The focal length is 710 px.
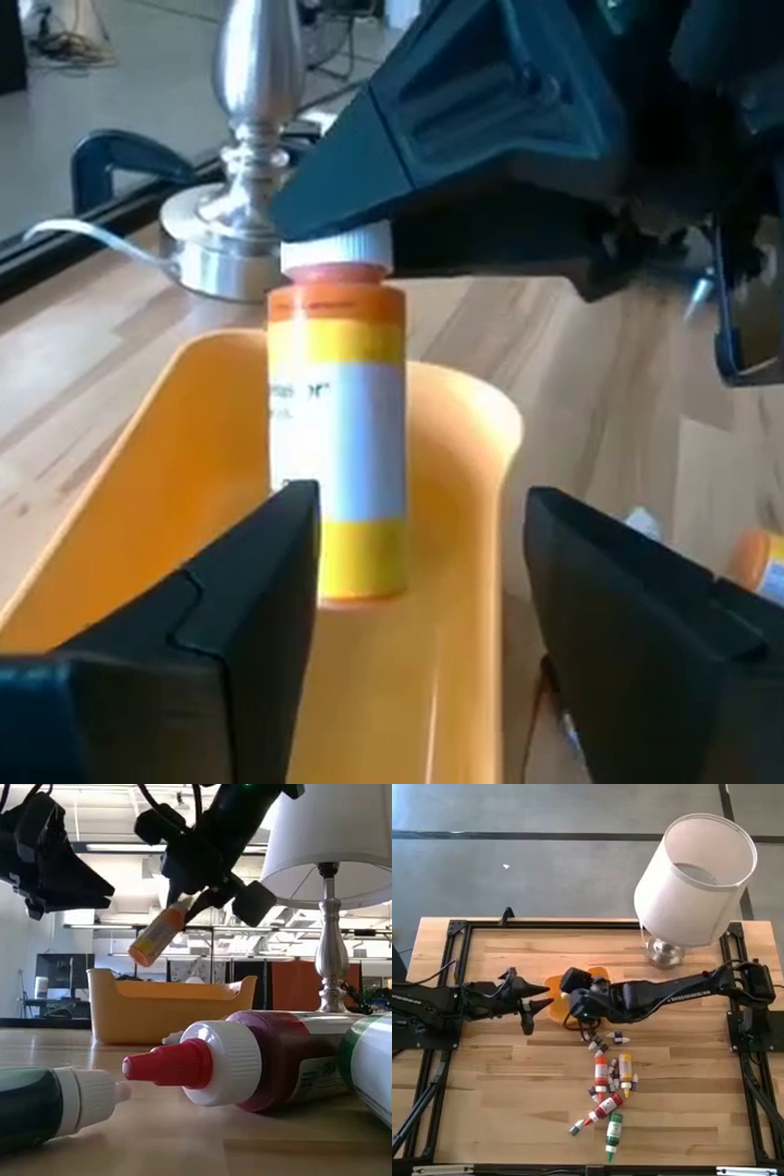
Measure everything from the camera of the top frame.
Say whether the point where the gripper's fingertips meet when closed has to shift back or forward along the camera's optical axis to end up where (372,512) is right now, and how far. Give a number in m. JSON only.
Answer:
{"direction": "forward", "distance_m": 0.049}

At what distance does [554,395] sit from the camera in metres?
0.448

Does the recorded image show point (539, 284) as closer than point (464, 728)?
No

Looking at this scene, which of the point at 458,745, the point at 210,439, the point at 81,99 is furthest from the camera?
the point at 81,99

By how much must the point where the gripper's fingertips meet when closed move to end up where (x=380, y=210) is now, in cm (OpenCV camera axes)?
(-1.0, -6.0, 4.8)

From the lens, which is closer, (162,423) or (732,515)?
(162,423)

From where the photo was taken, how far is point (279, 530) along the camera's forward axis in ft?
0.281

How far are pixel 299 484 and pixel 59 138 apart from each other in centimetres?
349.6

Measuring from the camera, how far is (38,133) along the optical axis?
10.035 feet

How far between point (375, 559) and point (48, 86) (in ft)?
13.841

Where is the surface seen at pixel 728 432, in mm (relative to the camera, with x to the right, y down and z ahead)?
(211, 25, 448)

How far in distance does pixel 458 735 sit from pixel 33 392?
27.4 cm

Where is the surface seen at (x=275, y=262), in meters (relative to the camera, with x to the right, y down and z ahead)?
(-0.079, -0.087, 0.474)

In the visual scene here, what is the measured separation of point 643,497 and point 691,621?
0.337 metres

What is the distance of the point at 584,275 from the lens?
21.3 cm

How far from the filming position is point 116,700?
0.036 meters

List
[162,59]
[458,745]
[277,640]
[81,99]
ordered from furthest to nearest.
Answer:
[162,59]
[81,99]
[458,745]
[277,640]

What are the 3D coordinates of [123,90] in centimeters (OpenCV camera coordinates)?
(-144.2, -161.6, 373.2)

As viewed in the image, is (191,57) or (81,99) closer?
(81,99)

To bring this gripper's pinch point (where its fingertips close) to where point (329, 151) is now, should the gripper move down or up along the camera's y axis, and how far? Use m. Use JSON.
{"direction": "up", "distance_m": 0.075}

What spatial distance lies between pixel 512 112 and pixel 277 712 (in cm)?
12.4

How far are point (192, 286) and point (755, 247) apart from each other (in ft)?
1.263

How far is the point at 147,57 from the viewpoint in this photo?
4.299 metres

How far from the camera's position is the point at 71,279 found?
0.466 meters

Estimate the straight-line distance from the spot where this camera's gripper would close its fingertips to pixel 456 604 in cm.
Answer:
20.7

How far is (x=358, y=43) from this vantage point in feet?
16.240

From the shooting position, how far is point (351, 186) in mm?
159
